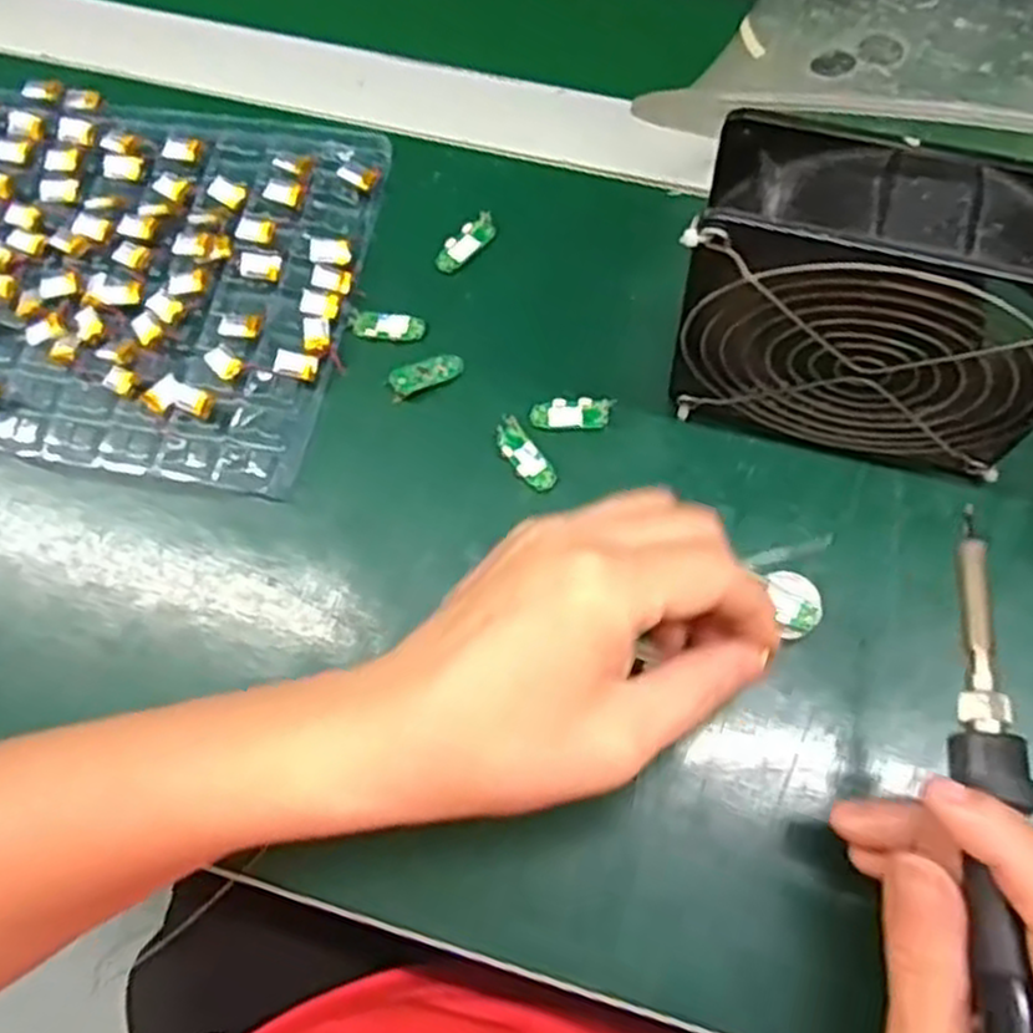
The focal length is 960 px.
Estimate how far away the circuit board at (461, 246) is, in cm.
40.2
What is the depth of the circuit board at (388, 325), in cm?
38.6
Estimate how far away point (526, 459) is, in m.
0.361
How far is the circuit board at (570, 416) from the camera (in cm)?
37.0
